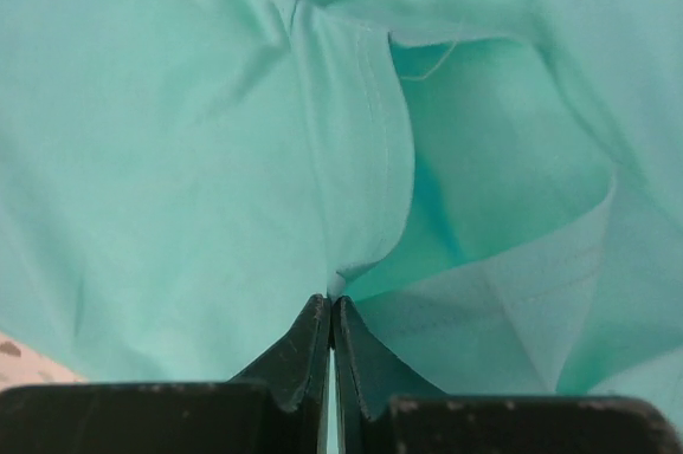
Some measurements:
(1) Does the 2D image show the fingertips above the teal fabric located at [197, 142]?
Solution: no
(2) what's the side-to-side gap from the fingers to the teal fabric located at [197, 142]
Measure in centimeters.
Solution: left 6 cm
